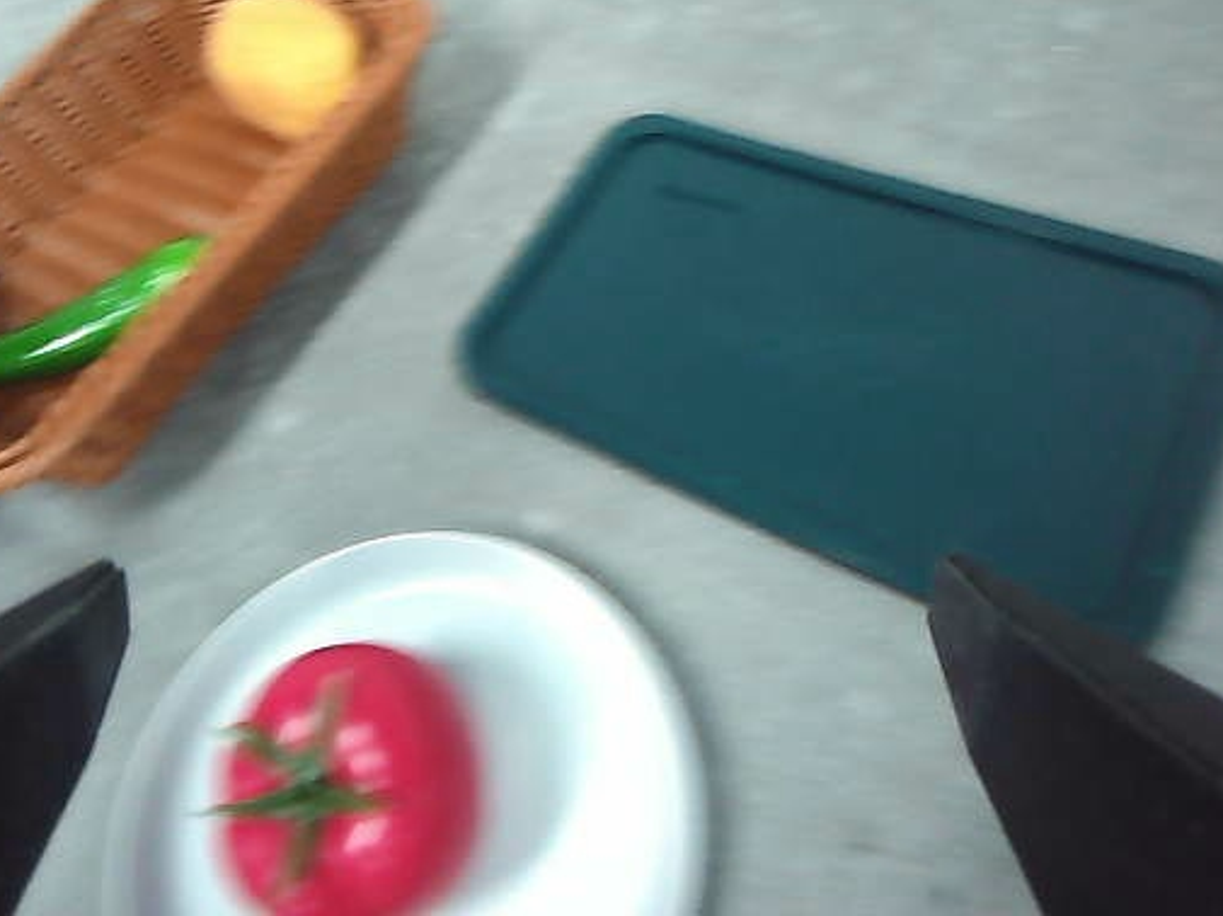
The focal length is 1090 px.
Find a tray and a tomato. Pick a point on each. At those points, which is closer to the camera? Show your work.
Tray: at (870, 359), depth ≈ 40.3 cm
Tomato: at (340, 774), depth ≈ 30.2 cm
Depths: 30.2 < 40.3
Closer: tomato
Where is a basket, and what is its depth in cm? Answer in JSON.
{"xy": [98, 165], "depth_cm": 56.4}
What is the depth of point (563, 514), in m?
0.401
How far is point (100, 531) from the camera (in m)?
0.447
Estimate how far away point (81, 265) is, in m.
0.530
